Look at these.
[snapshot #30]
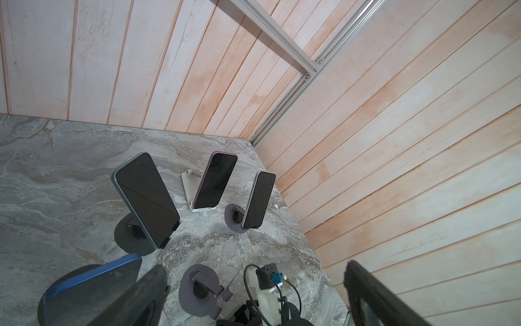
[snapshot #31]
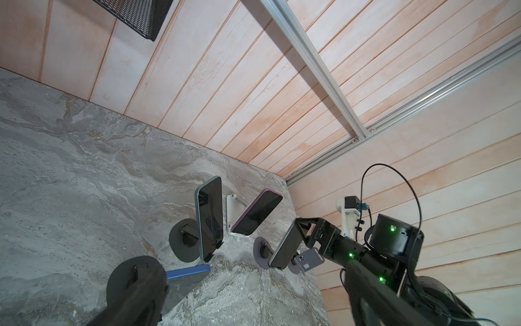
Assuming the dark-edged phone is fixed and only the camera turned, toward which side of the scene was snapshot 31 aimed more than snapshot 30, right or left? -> left
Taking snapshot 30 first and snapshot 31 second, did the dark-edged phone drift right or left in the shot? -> right
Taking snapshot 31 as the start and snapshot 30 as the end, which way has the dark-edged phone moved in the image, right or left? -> left
